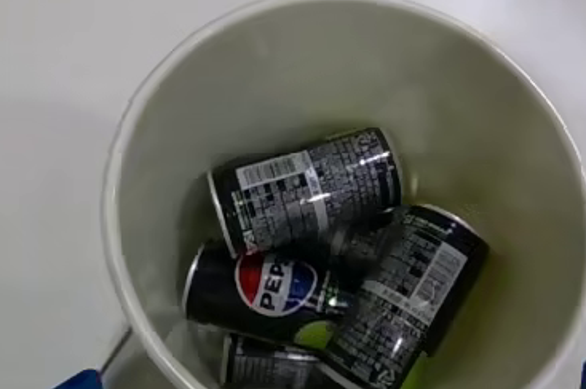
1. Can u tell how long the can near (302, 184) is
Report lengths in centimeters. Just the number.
11
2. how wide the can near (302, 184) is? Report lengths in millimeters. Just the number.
51
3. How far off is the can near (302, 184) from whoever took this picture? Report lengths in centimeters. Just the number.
35
